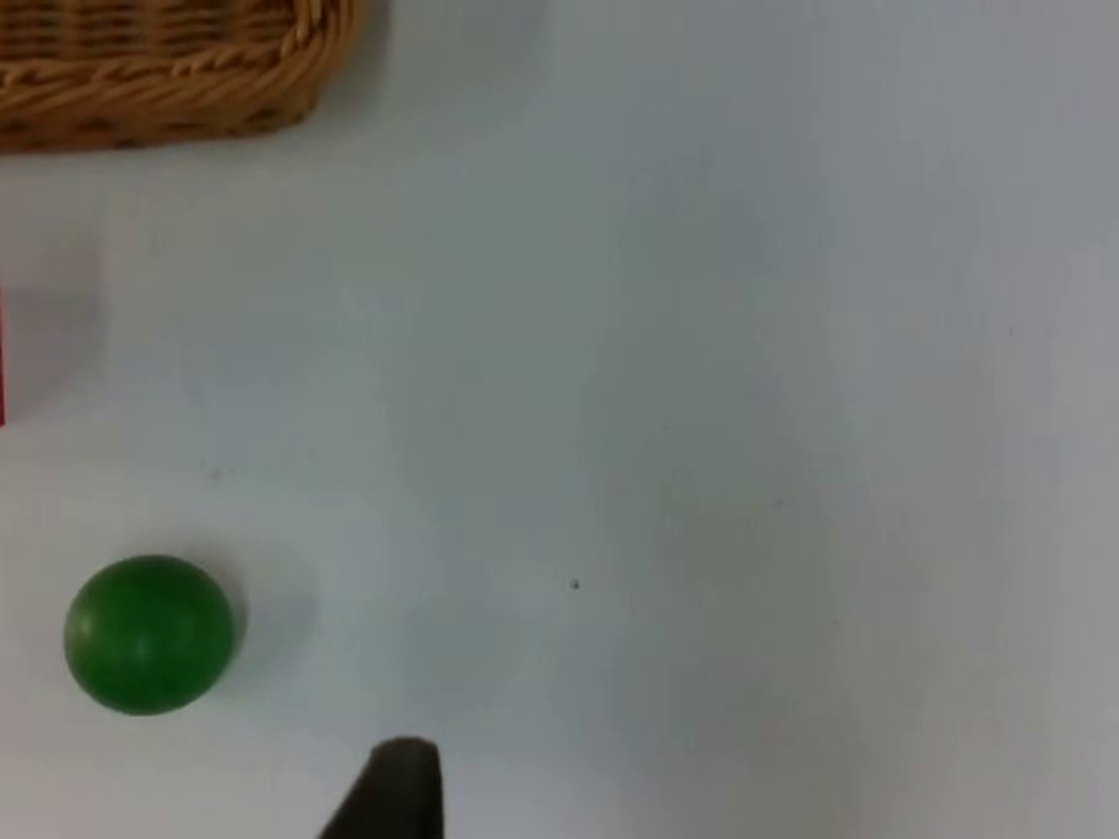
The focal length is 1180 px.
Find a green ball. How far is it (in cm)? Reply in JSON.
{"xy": [152, 627], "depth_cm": 31.8}
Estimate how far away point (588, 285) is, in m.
0.37
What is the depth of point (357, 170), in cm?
38.3
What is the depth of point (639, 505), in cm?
35.5
